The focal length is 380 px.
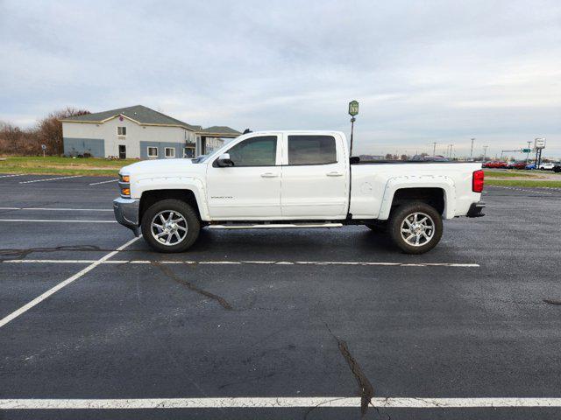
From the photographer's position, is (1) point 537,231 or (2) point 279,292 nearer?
(2) point 279,292

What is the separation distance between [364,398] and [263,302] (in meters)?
1.89

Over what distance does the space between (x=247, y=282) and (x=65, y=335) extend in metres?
2.21

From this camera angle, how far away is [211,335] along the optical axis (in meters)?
3.62

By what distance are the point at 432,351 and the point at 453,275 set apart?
248 cm

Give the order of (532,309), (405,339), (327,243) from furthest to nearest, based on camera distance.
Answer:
(327,243)
(532,309)
(405,339)

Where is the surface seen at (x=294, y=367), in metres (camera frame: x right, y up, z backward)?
(0.11, -1.30, -3.13)

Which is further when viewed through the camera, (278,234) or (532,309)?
(278,234)

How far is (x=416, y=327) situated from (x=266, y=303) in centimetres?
164

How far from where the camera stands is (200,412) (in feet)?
8.50

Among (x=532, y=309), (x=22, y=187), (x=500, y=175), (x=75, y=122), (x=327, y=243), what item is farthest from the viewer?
(x=75, y=122)

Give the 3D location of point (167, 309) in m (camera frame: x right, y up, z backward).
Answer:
(-1.25, -1.10, -4.20)

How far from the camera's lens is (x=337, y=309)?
4.28 m

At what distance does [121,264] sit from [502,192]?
738 inches

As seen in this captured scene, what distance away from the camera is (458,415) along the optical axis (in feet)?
8.50

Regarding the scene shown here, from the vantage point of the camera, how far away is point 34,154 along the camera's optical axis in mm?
69938

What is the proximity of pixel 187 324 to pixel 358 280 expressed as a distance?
8.06 feet

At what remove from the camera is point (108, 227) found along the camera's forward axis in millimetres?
8508

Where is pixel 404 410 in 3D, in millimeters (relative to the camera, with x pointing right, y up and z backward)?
(856, -1389, -2623)

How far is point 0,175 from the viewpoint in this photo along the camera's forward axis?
22.0 meters

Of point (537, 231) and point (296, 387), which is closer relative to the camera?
point (296, 387)

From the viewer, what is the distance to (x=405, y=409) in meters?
2.63

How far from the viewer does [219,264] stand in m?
5.86
